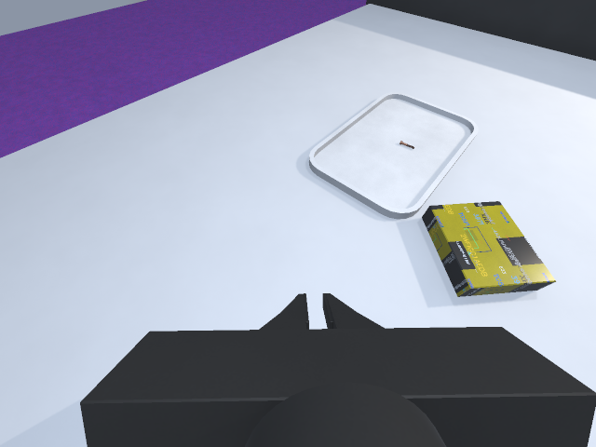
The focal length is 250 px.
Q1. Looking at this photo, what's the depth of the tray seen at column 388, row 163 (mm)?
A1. 311 mm

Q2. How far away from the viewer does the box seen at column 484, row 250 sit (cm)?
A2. 22.1 cm

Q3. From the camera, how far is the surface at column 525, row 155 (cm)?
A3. 32.6 cm

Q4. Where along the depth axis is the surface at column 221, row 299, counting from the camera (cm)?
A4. 21.6 cm

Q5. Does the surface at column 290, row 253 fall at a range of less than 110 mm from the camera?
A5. no

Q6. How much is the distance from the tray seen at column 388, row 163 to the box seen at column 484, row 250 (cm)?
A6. 14.2 cm

